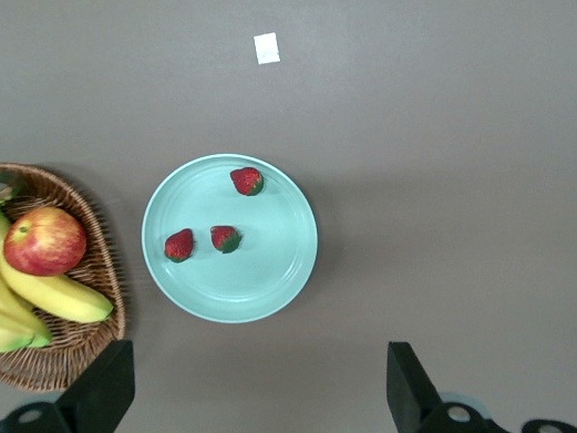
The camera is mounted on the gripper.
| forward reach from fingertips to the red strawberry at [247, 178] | 30cm |
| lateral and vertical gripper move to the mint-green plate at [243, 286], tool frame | 5cm to the left, then 8cm down |
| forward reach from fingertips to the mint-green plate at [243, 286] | 34cm |
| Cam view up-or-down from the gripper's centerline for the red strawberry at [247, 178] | Up |
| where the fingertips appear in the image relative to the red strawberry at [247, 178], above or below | Below |
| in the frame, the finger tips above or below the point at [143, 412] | Above |
